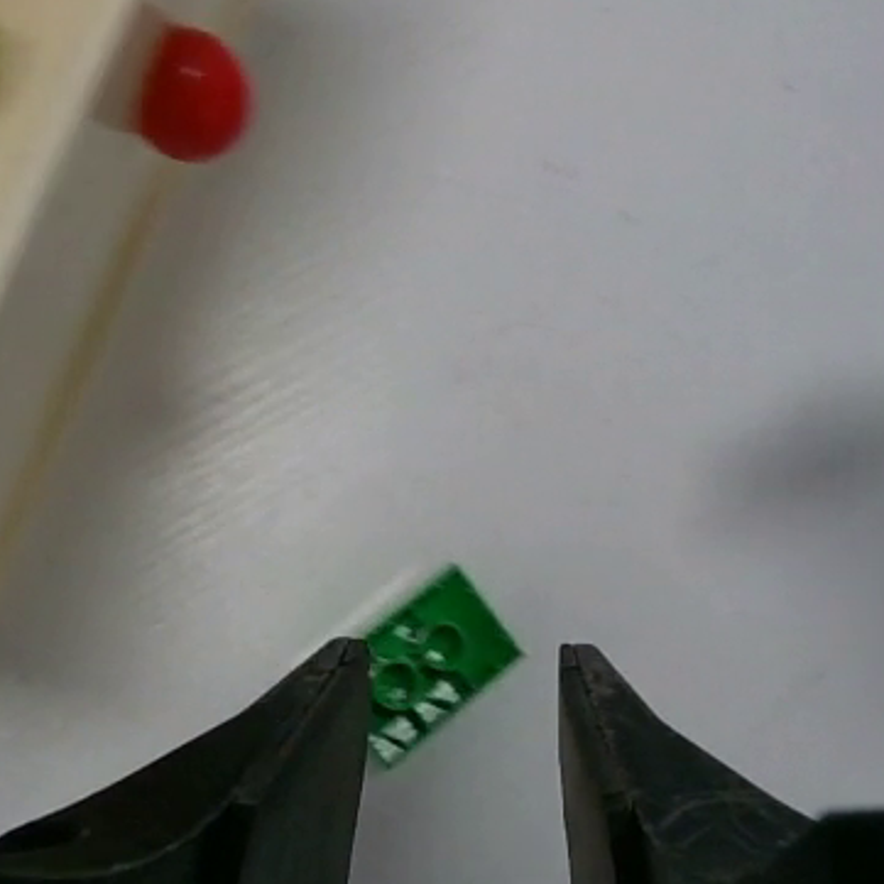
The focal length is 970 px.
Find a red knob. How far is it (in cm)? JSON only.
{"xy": [202, 99], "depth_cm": 14.4}
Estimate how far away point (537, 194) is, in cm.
29.4
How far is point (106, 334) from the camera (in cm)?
25.2
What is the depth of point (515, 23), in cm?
29.6
